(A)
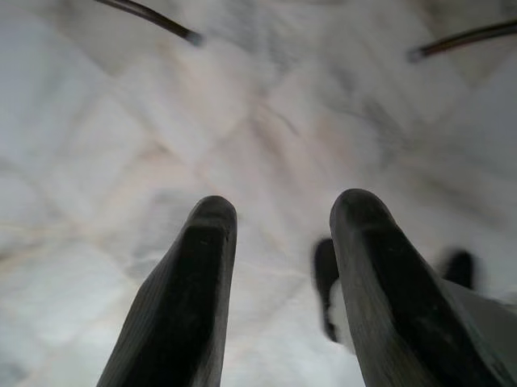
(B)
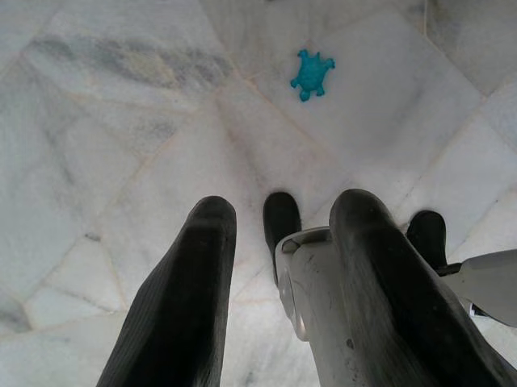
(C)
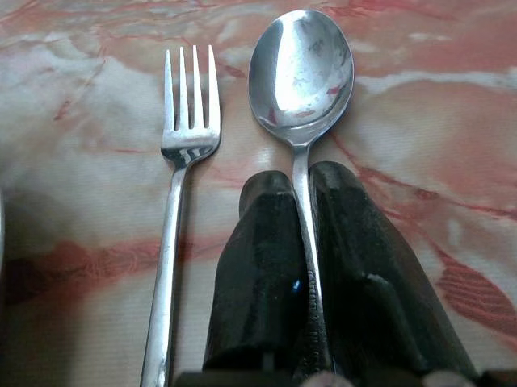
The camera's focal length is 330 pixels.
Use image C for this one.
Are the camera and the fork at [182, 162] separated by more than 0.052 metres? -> yes
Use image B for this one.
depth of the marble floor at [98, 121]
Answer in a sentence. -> The camera is 0.638 metres from the marble floor at [98, 121].
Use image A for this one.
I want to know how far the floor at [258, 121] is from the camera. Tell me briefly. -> Roughly 0.679 metres from the viewpoint.
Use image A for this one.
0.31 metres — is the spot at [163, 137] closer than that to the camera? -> no
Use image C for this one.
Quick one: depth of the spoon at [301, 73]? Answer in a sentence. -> The spoon at [301, 73] sits about 0.125 metres away.
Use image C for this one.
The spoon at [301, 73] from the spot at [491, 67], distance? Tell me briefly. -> Estimated: 0.083 metres.
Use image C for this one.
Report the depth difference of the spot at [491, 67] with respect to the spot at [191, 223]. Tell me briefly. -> 0.030 metres.
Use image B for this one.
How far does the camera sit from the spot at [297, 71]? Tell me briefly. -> 0.626 metres from the camera.
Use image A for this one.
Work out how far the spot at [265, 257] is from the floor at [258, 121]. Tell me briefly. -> ~0.273 metres
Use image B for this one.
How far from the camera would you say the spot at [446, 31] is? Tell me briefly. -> Around 0.633 metres.
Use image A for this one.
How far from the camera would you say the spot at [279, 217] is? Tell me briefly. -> 0.657 metres, roughly.
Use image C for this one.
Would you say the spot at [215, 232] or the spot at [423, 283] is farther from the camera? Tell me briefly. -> The spot at [215, 232], I'd say.
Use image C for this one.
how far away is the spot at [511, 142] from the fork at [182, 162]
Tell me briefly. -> ~0.118 metres
